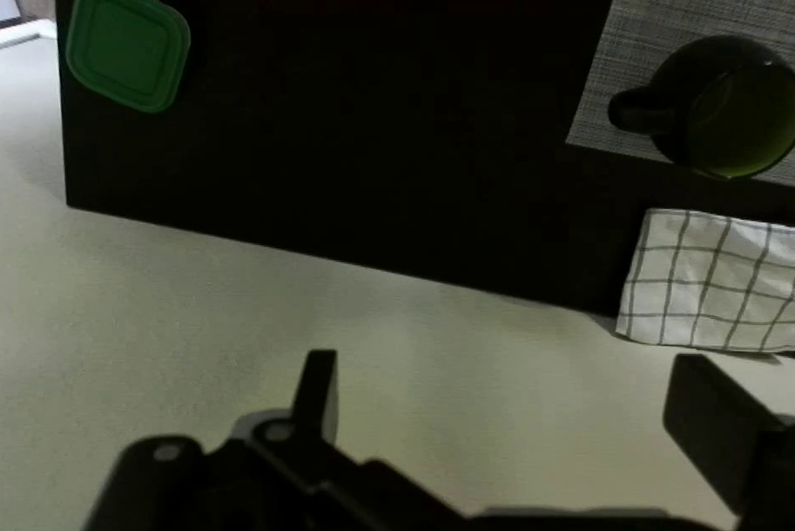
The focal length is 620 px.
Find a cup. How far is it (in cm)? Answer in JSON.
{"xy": [734, 119], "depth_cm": 48.2}
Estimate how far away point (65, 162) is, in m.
0.604
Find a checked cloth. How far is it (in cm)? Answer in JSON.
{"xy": [729, 282], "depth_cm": 62.5}
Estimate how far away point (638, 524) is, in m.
0.094
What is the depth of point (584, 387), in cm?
55.3
